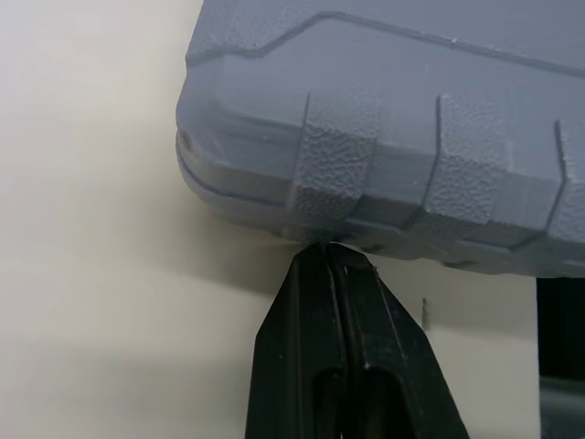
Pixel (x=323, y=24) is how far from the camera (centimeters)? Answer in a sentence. Pixel (x=323, y=24) is at a depth of 6.1 centimetres.
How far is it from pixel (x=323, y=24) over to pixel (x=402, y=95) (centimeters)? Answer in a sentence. From pixel (x=323, y=24) to pixel (x=402, y=95) it is 1.9 centimetres.
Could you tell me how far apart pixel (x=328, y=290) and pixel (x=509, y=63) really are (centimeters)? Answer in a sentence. The segment joining pixel (x=328, y=290) and pixel (x=509, y=63) has a length of 5.3 centimetres.
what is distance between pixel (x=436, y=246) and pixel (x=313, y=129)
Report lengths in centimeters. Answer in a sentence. Measured in 3D, the distance from pixel (x=436, y=246) to pixel (x=313, y=129) is 3.4 centimetres.
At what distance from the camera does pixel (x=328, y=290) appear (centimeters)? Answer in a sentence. Along the camera's viewing axis, pixel (x=328, y=290) is 7.0 centimetres out.
